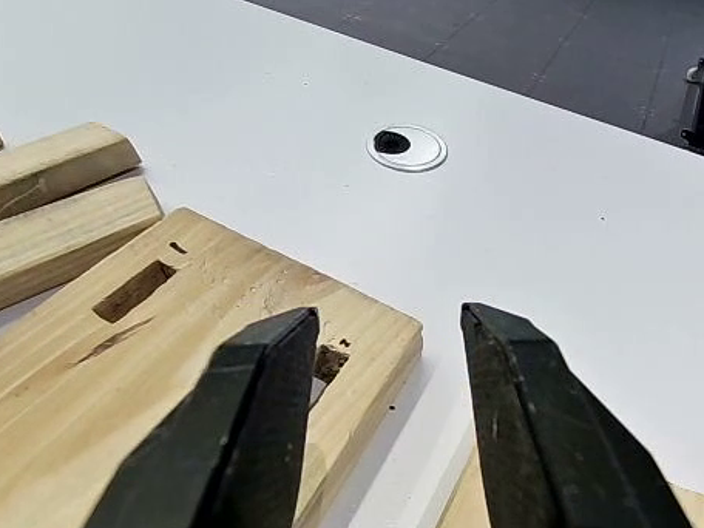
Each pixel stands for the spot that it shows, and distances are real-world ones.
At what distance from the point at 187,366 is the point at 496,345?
13.8cm

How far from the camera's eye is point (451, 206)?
0.978ft

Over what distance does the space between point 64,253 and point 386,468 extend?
0.18m

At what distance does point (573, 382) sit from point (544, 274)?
0.21 meters

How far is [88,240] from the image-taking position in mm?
237

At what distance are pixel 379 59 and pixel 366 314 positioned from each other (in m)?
0.31

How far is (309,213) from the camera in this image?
28.8 centimetres

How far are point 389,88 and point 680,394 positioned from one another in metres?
0.30

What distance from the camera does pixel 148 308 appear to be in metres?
0.20

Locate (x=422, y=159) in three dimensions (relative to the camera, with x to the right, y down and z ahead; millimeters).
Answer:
(50, -73, 331)

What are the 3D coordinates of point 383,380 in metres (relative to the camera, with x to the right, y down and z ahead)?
(0.012, 0.045, 0.179)

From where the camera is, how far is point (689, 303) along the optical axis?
0.25 meters

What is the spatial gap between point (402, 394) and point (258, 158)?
196mm

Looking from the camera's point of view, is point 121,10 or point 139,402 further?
point 121,10

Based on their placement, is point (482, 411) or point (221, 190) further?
point (221, 190)

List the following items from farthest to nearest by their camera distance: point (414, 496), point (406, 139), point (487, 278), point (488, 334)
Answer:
1. point (406, 139)
2. point (487, 278)
3. point (414, 496)
4. point (488, 334)

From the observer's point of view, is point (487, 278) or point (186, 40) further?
point (186, 40)

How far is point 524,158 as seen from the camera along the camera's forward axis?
337 millimetres

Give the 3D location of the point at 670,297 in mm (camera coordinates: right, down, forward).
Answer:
(177, 18, 250)

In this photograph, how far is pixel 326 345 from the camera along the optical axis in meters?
0.19

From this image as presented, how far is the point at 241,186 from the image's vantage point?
302 millimetres

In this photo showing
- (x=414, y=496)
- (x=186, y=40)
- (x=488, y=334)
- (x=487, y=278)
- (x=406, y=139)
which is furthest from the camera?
(x=186, y=40)

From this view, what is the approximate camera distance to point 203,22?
1.520 ft
